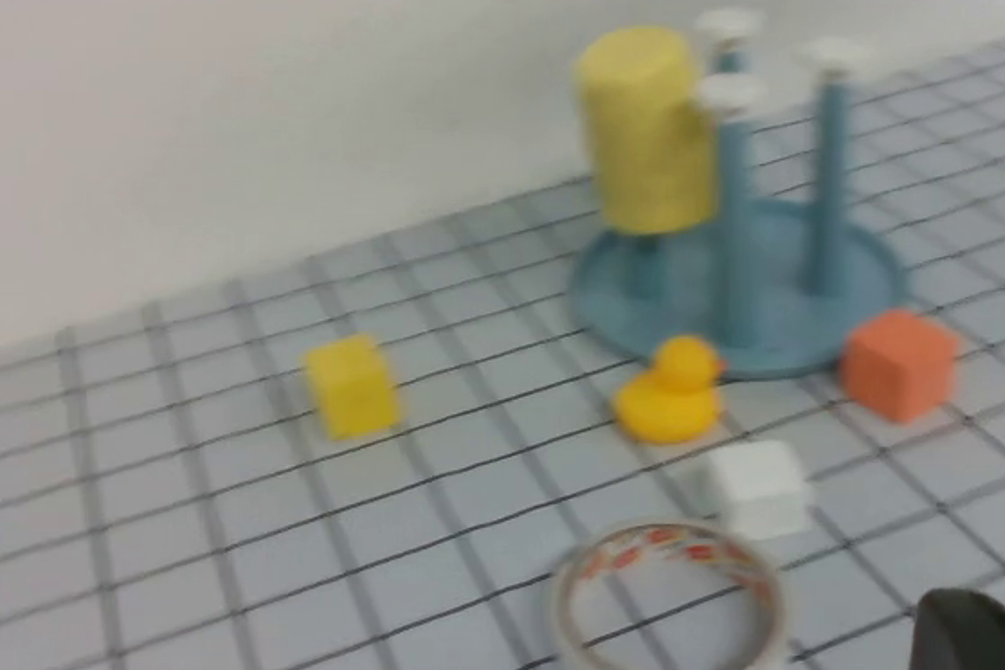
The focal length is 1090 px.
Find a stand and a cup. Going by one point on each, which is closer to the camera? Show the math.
Stand: at (869, 290), depth: about 61.2 cm
Cup: at (647, 126), depth: about 53.3 cm
Compare the depths: 53.3 < 61.2
Closer: cup
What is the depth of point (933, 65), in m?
0.88
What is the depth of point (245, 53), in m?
0.62
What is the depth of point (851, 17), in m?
0.82
